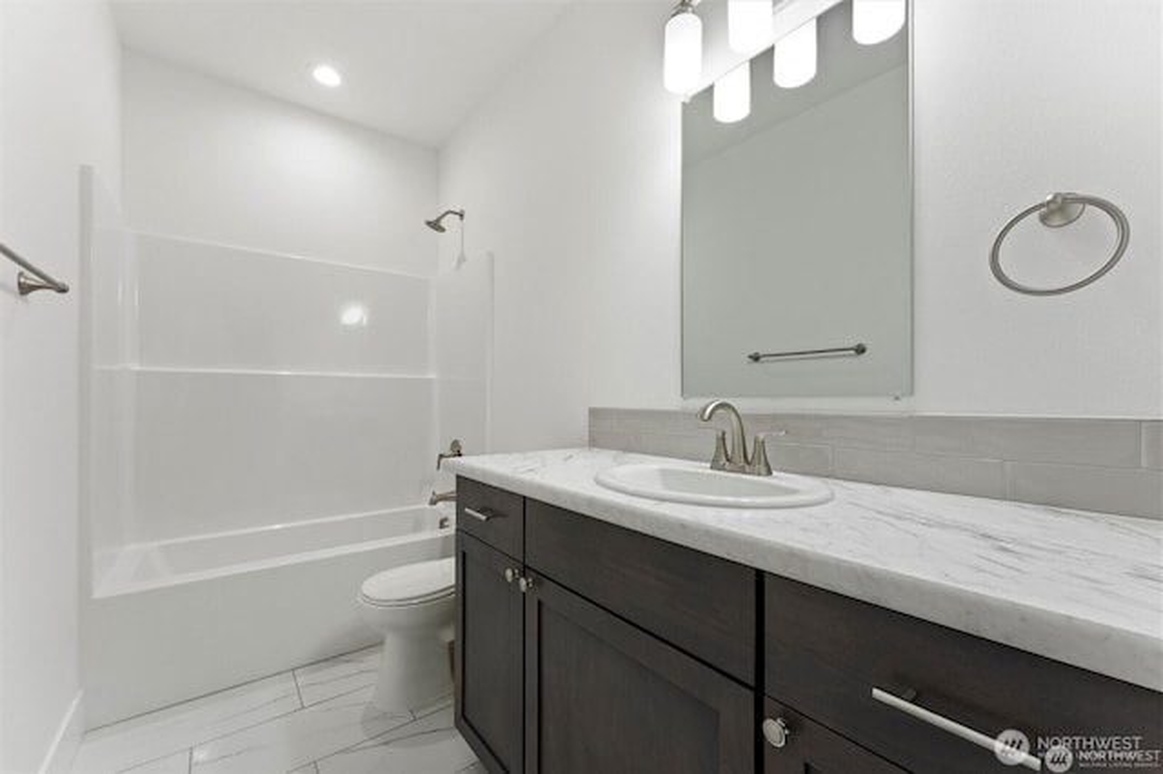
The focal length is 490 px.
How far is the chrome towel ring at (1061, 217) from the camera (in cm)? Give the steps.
Edge pixels: (991, 246), (1129, 246)
Real size ≈ 22.4 cm
Size in pixels = 1129 − 991 = 138 px
Depth = focal length × real size / size in pixels = 490 × 22.4 / 138 = 79.5 cm
